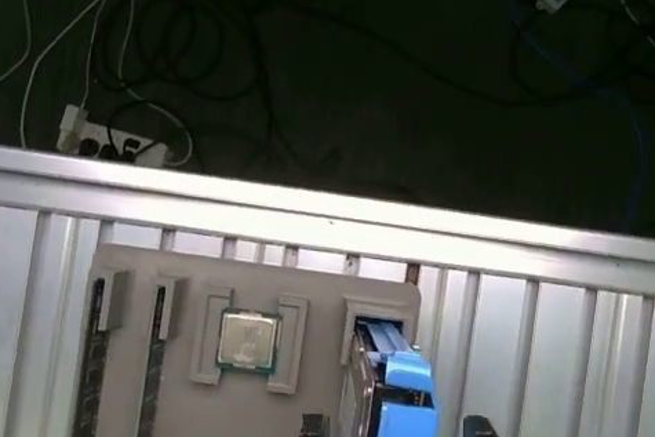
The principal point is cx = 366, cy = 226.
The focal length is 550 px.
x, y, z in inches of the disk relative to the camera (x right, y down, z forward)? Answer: (-0.1, 2.7, 8.4)
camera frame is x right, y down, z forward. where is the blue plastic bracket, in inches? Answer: (0.5, 2.7, 7.7)
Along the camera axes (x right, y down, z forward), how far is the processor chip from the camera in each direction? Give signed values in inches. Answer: (-2.8, 2.7, 13.0)
